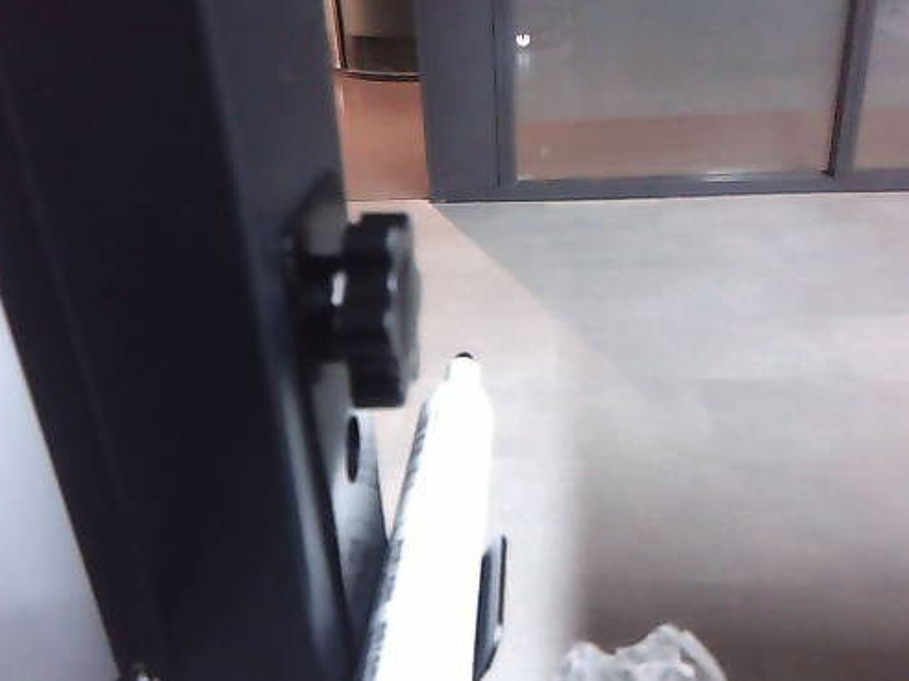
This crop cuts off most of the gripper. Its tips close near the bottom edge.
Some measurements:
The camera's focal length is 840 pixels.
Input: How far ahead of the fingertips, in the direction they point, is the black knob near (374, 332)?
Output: Looks like 16 millimeters.
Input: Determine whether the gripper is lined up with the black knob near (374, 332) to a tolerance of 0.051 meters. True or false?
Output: True
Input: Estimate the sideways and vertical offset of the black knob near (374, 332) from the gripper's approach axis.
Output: You'd move 2 millimeters right and 36 millimeters up.
